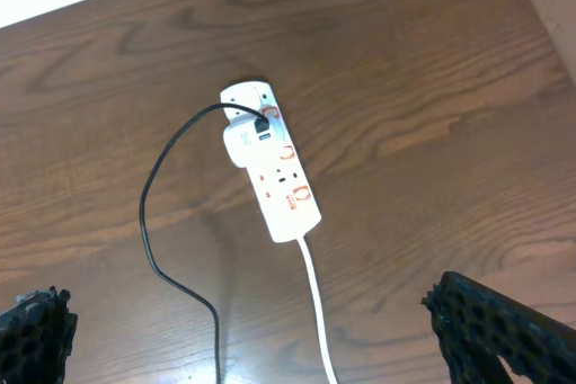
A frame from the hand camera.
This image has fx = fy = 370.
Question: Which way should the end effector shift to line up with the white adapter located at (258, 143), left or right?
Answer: Right

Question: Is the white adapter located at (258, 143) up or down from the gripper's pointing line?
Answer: Down

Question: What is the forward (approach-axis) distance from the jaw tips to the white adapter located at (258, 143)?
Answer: 33.1 cm

